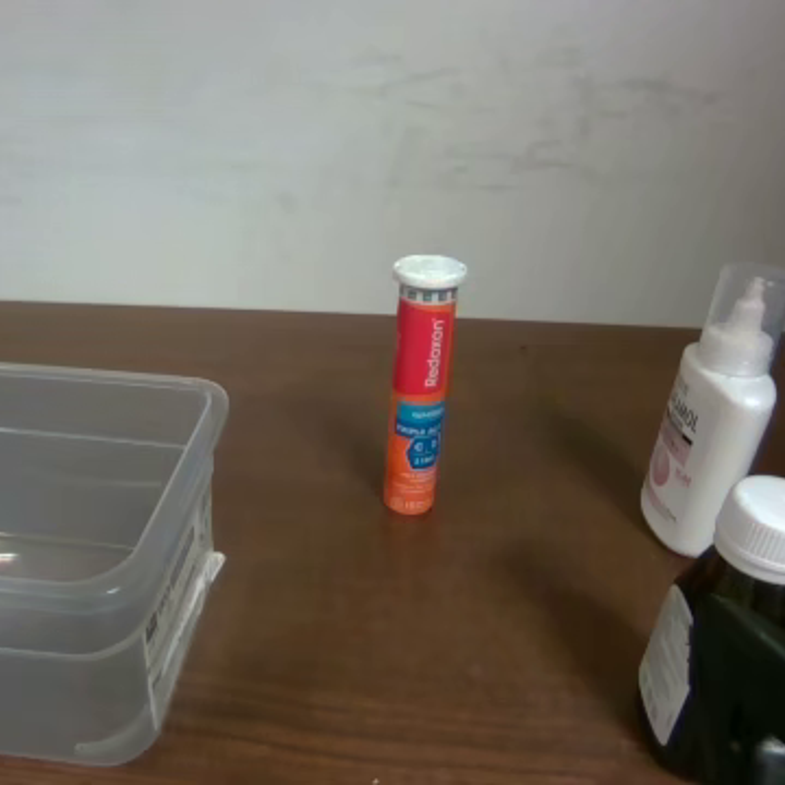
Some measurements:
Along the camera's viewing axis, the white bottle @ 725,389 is 312mm out.
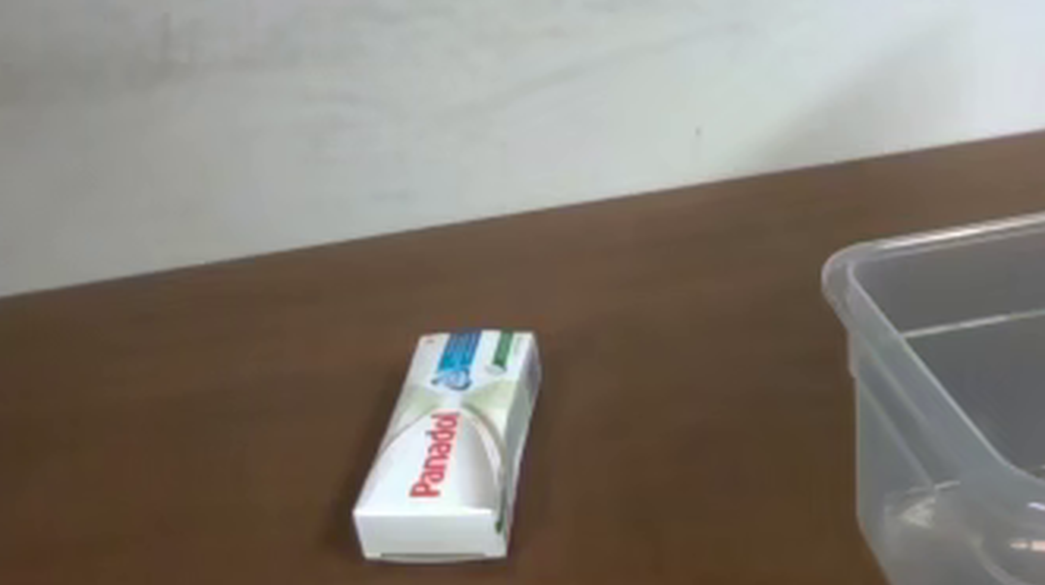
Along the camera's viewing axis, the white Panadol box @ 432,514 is 350mm out.
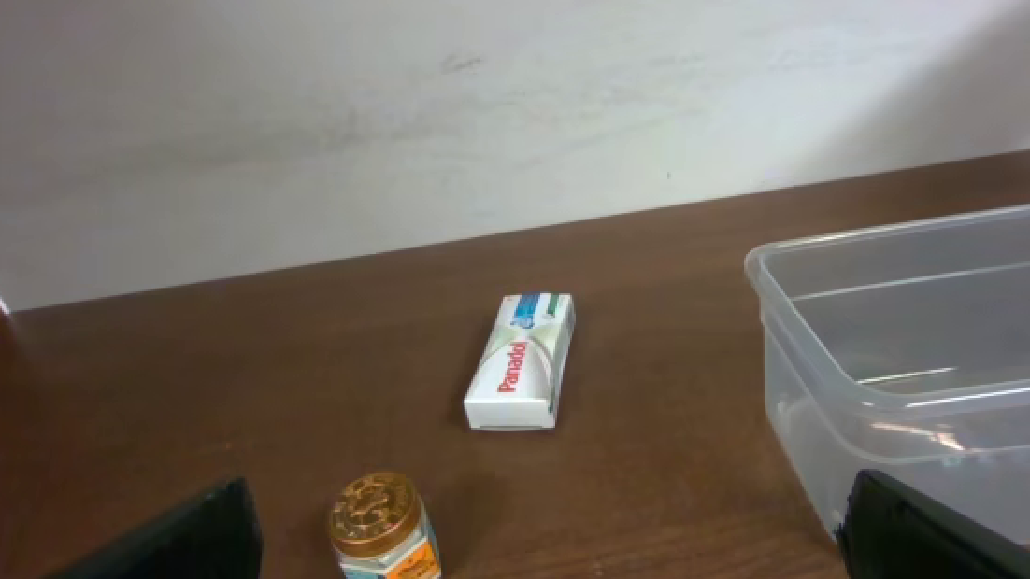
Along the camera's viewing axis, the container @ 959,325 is 340mm out.
